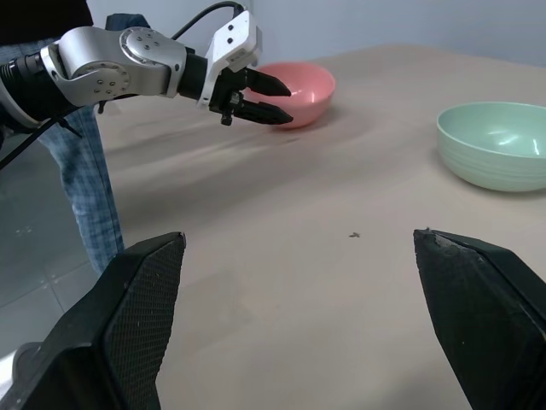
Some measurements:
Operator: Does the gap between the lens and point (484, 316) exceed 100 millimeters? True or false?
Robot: false
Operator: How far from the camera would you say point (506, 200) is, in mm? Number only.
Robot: 307
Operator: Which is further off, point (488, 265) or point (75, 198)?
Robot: point (75, 198)
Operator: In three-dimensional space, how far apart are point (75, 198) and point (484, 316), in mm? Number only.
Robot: 945
